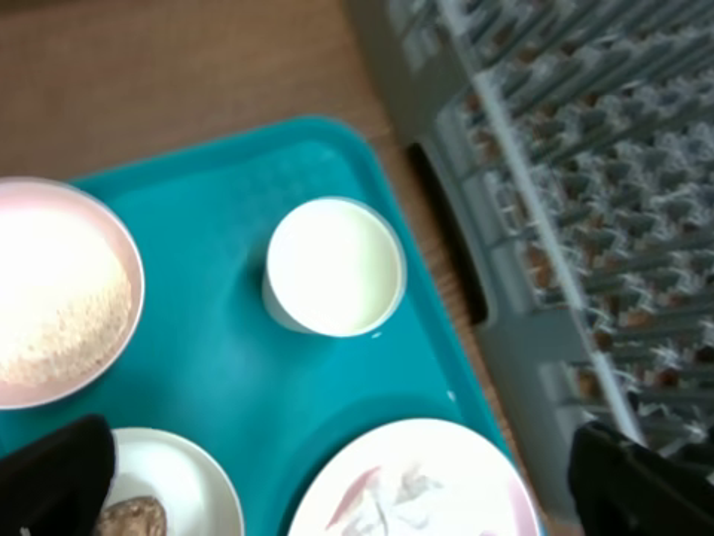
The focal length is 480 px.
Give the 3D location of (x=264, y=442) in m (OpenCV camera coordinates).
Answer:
(-0.061, 0.114, 0.312)

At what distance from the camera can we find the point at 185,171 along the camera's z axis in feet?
1.080

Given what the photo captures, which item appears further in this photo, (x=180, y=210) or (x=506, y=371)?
(x=506, y=371)

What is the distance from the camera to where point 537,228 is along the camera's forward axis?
0.987 feet

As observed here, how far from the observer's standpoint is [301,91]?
379mm

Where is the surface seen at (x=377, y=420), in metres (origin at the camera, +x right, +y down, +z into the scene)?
(0.014, 0.107, 0.340)

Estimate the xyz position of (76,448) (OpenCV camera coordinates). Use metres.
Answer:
(-0.048, 0.031, 0.081)

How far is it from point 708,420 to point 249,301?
1.326ft

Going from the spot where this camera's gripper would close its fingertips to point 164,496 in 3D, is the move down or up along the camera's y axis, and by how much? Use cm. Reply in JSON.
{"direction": "down", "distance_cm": 9.9}

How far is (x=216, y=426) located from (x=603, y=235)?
34.8 centimetres

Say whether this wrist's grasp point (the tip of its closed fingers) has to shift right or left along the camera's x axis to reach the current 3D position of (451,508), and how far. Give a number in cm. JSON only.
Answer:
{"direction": "right", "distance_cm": 6.3}

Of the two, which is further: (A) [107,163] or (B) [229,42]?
(B) [229,42]

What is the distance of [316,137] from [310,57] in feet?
0.251

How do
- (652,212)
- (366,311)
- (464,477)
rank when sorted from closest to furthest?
(366,311) → (464,477) → (652,212)

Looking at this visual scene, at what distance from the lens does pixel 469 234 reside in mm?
355

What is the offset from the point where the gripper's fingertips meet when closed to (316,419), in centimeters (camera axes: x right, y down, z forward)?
(-2.4, 6.8, 23.1)

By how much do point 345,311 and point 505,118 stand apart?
0.526 ft

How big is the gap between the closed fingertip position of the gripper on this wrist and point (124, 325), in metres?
0.209

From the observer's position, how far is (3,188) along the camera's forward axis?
0.251m

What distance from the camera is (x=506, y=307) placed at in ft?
1.134

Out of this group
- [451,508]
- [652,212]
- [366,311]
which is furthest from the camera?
[652,212]

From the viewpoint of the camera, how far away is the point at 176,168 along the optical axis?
32.5cm

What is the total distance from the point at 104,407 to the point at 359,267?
0.575 feet

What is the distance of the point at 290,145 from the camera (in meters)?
0.360

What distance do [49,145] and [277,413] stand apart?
23.1 cm

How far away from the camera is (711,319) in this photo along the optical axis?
16.88 inches

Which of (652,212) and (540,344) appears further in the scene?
(652,212)
